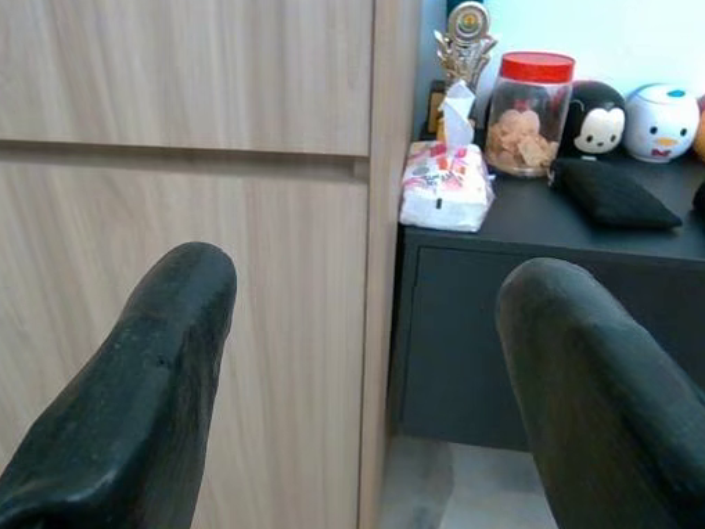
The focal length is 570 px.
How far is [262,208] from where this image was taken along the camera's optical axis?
478 mm

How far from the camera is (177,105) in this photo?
17.37 inches

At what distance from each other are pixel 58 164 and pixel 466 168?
433mm

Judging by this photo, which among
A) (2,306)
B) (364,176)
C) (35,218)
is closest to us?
(364,176)

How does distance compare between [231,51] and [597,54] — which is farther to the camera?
[597,54]

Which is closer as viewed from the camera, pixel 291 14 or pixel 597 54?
pixel 291 14

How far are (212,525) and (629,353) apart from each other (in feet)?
2.55

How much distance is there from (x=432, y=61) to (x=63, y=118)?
61.4 centimetres

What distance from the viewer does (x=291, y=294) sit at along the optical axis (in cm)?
52.1

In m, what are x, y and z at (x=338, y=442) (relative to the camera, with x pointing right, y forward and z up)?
(-0.017, 0.616, -0.195)

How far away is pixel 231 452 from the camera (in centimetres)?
65.2

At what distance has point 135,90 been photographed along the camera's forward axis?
1.444 feet

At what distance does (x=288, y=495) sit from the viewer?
2.222 ft

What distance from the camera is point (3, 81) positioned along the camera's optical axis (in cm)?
45.3

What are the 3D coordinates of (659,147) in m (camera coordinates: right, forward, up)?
(0.449, 0.845, 0.172)

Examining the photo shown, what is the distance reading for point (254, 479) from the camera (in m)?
0.67

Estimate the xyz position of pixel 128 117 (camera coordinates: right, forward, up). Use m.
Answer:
(-0.186, 0.453, 0.122)

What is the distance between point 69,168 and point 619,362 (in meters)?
0.51

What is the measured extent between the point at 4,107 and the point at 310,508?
546 mm

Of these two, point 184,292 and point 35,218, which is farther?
point 35,218

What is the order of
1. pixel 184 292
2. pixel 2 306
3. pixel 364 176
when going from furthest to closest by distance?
1. pixel 2 306
2. pixel 364 176
3. pixel 184 292

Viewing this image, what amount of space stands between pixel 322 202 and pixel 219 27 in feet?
0.51

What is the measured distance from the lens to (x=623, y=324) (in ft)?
0.26
